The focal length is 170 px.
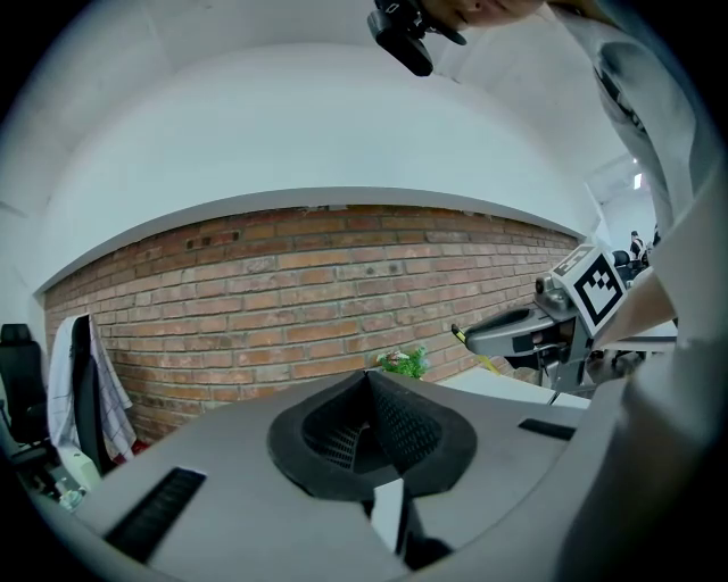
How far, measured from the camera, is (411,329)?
59.5 centimetres

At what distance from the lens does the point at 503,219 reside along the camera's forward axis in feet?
2.63

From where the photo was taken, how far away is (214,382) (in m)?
0.43

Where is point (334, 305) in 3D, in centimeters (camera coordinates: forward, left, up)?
(54.8, 9.6, -4.8)

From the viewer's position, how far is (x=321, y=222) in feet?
1.87

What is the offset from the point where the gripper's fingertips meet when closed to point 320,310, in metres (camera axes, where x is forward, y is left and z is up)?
(0.426, 0.150, -0.012)

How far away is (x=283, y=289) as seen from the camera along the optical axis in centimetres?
52.1

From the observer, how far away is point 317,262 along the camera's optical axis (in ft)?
1.82

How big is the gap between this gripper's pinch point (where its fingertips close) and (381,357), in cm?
46.3

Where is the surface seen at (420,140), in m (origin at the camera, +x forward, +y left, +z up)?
(0.516, -0.213, 0.576)

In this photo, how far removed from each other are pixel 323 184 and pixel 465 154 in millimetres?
637

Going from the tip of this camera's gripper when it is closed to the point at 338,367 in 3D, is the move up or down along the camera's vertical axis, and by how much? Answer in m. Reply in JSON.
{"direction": "down", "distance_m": 0.199}

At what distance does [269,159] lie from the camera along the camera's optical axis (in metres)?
0.40

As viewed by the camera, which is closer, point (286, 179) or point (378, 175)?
point (286, 179)

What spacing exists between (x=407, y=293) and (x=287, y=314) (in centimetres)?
41.7

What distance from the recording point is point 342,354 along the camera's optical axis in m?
0.54

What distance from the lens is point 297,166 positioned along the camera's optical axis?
16.56 inches

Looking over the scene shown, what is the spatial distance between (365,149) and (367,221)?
0.815ft

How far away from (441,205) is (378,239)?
0.30 metres

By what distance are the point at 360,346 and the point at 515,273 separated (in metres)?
0.93

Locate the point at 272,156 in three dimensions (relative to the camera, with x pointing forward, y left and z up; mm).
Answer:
(407, 281, 410)

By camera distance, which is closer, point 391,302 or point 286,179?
point 286,179

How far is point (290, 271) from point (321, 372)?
1.128 ft

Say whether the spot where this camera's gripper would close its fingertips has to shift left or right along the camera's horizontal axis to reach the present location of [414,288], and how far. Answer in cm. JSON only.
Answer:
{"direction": "right", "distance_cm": 17.7}

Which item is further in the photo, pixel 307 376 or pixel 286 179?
pixel 307 376
